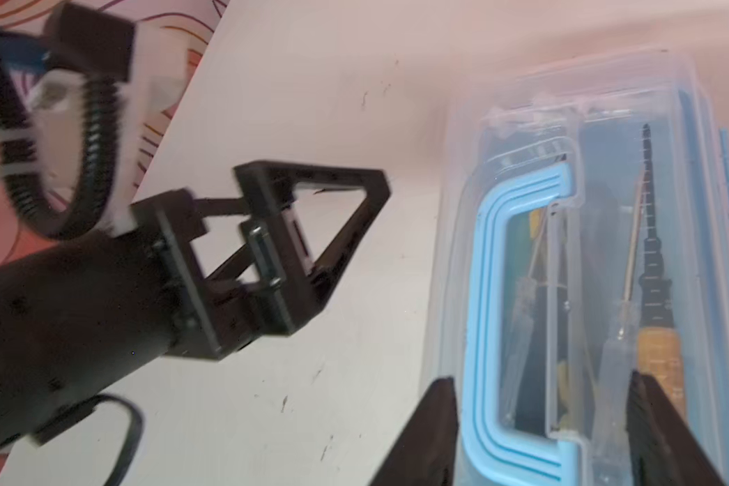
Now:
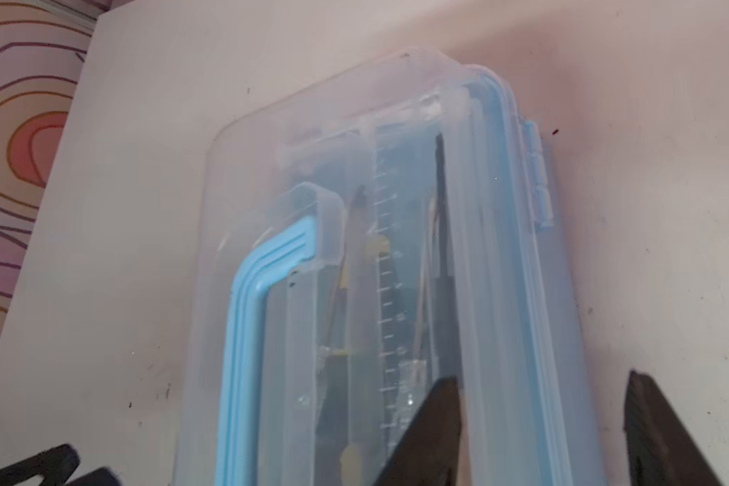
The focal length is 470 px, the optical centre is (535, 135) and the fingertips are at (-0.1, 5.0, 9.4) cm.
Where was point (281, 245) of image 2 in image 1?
[534, 182]
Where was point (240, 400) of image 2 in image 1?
[491, 302]
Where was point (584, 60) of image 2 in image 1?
out of view
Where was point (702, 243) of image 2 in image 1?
out of view
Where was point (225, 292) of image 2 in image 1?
[472, 211]
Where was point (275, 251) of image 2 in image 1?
[528, 186]
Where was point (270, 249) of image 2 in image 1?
[523, 183]
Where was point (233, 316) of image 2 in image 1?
[481, 231]
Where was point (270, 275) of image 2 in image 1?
[523, 204]
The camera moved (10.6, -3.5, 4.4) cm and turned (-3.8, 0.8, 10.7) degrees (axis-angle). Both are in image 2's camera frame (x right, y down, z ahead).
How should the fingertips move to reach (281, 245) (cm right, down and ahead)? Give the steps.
Match in image 1: (534, 182)
Lens distortion: small
With the camera's turn undone = (534, 182) rotated by (3.8, -0.8, -10.7) degrees = (533, 151)
Shift in x = 533 - 281 = 252 px
Pixels from centre = 533 - 535 = -2 px
Depth = (focal length × move right - pixels from centre × move ahead) / shift = (470 × 10.6 - (-2) × 4.4) / 252 = (4982 - (-8.8)) / 252 = 4990.8 / 252 = 19.8 cm
Right of the camera ≈ -10.7 cm
Down from the camera ≈ 4.4 cm
From the fingertips = (right, down, depth) - fingertips = (-10.7, 4.4, 19.8) - (-0.1, 5.0, 9.4) = (-10.6, -0.6, 10.4) cm
Is that point where the fingertips would close? no
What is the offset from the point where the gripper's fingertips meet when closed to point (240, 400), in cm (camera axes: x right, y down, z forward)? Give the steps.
Match in image 1: (491, 302)
Lens distortion: small
With the camera's turn undone = (491, 302) rotated by (3.8, -0.8, -10.7) degrees = (514, 274)
Shift in x = 514 - 240 = 274 px
Pixels from centre = 514 - 535 = -21 px
Depth = (focal length × move right - pixels from centre × move ahead) / shift = (470 × 10.6 - (-21) × 4.4) / 274 = (4982 - (-92.4)) / 274 = 5074.4 / 274 = 18.5 cm
Right of the camera ≈ -11.6 cm
Down from the camera ≈ 9.8 cm
From the fingertips = (right, down, depth) - fingertips = (-11.6, 9.8, 18.5) - (-0.1, 5.0, 9.4) = (-11.5, 4.8, 9.1) cm
Is that point where the fingertips would close? no
